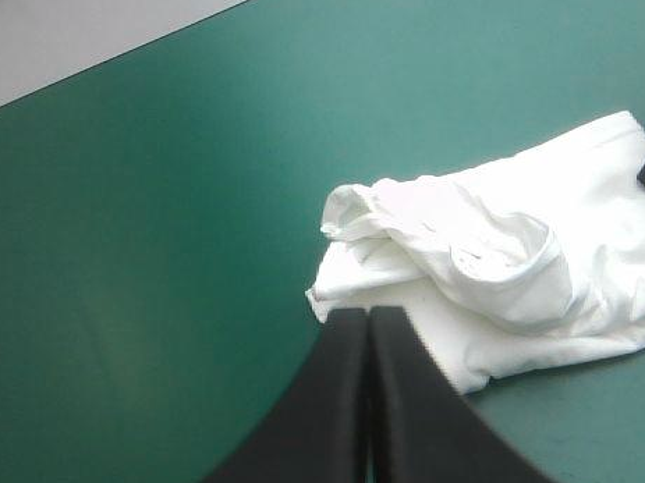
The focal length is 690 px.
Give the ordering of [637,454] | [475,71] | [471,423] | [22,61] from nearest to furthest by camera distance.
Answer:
[471,423]
[637,454]
[475,71]
[22,61]

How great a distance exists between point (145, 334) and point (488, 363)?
255mm

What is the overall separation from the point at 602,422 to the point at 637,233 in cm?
13.2

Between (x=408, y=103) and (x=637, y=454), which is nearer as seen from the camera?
(x=637, y=454)

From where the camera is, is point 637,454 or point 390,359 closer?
point 390,359

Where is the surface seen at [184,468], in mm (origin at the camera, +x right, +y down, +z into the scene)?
(-92, 151, 490)

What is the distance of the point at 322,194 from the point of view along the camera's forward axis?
553 mm

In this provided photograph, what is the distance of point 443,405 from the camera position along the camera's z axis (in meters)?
0.09

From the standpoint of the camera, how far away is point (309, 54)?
2.026 ft

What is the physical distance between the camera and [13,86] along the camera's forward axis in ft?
6.01

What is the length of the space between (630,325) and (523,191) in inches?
4.70

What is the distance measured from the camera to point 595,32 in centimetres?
55.6

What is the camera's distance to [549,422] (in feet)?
1.46

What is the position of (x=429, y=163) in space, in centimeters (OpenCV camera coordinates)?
(8.5, -6.2, 54.1)

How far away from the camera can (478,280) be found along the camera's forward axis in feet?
1.37

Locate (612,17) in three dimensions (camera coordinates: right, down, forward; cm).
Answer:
(24.5, -19.0, 55.8)

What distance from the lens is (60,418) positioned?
20.79 inches

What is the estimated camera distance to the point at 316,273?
526 millimetres

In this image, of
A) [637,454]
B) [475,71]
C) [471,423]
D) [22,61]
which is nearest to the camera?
[471,423]

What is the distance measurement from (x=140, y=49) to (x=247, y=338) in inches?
12.76

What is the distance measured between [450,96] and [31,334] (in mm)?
384

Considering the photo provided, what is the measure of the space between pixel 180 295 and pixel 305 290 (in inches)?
3.91

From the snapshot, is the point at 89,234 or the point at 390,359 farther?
the point at 89,234
